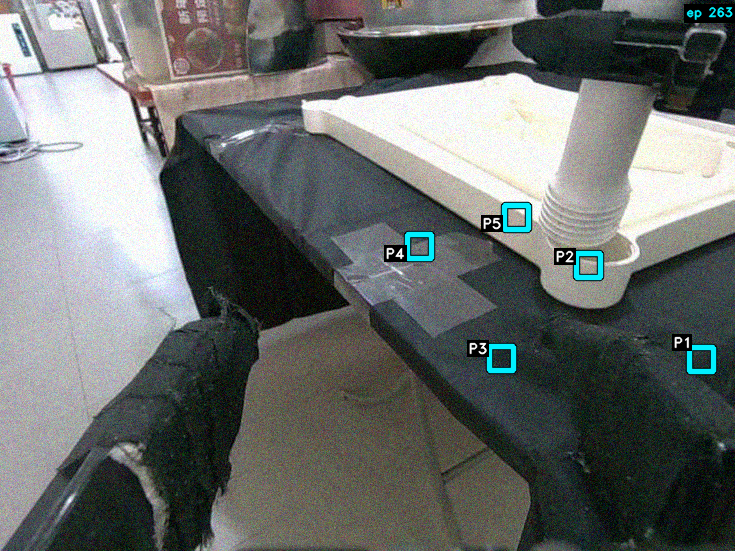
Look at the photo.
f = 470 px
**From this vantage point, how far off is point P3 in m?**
About 0.283m

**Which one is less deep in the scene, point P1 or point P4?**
Point P1

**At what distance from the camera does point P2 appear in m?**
About 0.297m

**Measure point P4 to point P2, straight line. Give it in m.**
About 0.146m

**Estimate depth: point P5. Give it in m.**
About 0.376m

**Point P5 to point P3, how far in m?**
About 0.140m

